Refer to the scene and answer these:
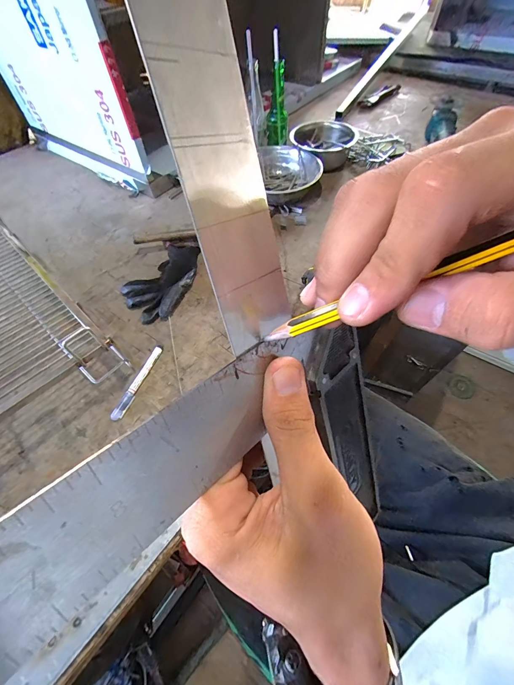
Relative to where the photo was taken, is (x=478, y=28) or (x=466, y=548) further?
(x=478, y=28)

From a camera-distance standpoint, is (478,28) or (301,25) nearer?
(301,25)

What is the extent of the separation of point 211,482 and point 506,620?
0.34 metres

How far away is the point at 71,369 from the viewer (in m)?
0.40

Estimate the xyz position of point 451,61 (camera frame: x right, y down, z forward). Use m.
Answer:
(0.829, -1.199, 1.292)

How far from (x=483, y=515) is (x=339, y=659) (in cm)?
37.7

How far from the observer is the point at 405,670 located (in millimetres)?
303

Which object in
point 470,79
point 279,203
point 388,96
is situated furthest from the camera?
point 470,79

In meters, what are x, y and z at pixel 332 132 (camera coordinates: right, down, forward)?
(0.216, -0.601, 0.865)

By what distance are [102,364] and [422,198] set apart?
534 mm

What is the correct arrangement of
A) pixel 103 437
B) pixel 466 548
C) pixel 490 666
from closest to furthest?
pixel 490 666
pixel 466 548
pixel 103 437

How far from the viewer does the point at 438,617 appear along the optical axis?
32.1 centimetres

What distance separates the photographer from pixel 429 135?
0.90m

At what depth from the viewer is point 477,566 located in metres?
0.36

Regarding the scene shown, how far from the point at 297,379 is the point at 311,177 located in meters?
0.77

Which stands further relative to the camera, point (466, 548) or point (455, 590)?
point (466, 548)

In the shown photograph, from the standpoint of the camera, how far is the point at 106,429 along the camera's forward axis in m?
0.46

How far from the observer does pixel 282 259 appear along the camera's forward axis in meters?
0.66

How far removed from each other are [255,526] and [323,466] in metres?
0.04

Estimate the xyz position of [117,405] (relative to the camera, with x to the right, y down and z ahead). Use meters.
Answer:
(-0.212, 0.095, 0.460)

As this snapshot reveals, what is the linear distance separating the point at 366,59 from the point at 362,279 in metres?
1.79

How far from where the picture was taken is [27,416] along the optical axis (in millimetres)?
469

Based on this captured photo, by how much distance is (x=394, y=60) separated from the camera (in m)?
1.33
